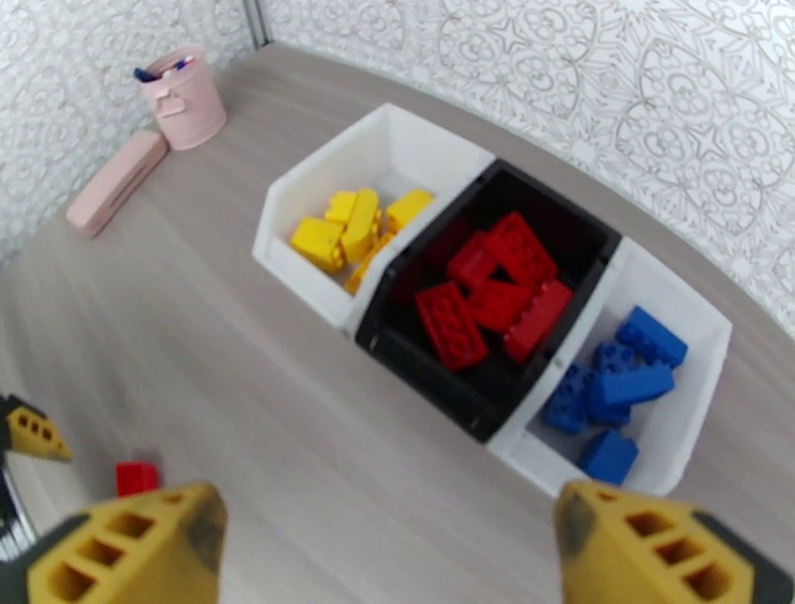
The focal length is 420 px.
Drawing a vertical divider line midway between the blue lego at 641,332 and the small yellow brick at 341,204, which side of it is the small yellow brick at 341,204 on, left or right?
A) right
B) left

B) left

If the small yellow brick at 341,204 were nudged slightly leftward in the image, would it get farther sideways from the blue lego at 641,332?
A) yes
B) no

A) yes

